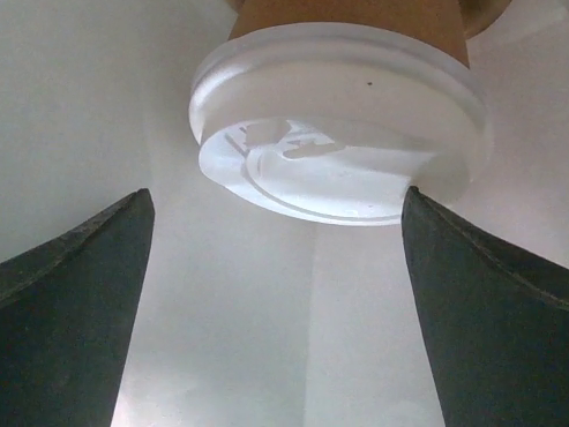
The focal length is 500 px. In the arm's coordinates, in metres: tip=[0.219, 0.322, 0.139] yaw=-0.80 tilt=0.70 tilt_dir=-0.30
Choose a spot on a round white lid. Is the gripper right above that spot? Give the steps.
Round white lid: pixel (338, 112)
Spot straight below the gripper: (261, 191)
Gap right in the picture ≈ 0.007 m
Gap up in the picture ≈ 0.036 m
Picture right, in the arm's axes = (cos(yaw), sin(yaw)) = (cos(-0.80), sin(-0.80)) = (0.697, -0.717)
Picture up, in the arm's axes = (-sin(yaw), cos(yaw)) = (0.717, 0.697)
Move = gap right × picture right + gap up × picture up = 0.007 × (0.697, -0.717) + 0.036 × (0.717, 0.697) = (0.031, 0.020) m
New position = tip + move = (0.219, 0.322) + (0.031, 0.020) = (0.250, 0.342) m
Distance to move = √(0.031² + 0.020²) = 0.037 m
Lined up (within 0.02 m)? 0.037 ≥ 0.02, so no
